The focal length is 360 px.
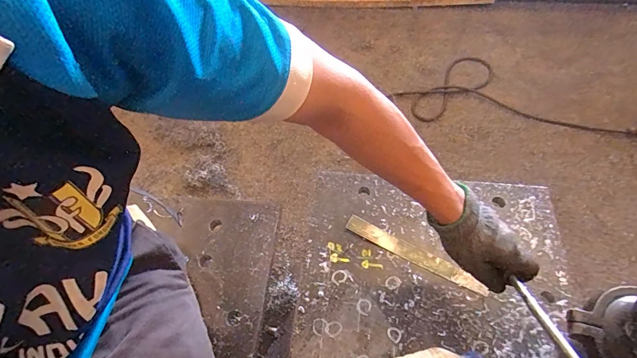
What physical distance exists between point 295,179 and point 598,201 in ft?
4.44

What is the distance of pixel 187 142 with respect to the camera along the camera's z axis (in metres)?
1.83

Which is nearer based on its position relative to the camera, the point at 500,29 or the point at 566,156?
the point at 566,156

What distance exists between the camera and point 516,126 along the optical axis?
1.79 metres

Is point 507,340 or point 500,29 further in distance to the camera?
point 500,29

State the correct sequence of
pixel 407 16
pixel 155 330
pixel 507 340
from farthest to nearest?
pixel 407 16 → pixel 507 340 → pixel 155 330

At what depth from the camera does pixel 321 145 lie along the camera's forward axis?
177.8 centimetres

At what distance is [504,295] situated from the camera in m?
0.63

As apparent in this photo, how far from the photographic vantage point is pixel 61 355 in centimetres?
30.4

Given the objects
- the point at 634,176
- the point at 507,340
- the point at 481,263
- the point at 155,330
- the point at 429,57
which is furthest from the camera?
the point at 429,57

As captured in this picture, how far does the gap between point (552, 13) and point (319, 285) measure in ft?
7.89

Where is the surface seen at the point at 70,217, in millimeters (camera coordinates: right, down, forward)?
(-152, 24, 221)

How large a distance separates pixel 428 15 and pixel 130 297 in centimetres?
236.1

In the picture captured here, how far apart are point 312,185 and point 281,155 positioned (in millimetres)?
242

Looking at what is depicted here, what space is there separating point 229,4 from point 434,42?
2.15 meters

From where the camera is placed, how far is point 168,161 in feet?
5.86

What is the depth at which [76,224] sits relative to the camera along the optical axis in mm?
229

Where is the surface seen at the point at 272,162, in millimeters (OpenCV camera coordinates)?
(-225, -78, 1757)

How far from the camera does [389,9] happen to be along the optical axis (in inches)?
89.87

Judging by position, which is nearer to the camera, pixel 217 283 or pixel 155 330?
pixel 155 330

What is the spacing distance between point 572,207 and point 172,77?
1.81 m

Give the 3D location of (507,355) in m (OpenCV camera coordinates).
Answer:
(0.307, 0.288, 0.584)

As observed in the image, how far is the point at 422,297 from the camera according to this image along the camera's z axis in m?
0.64
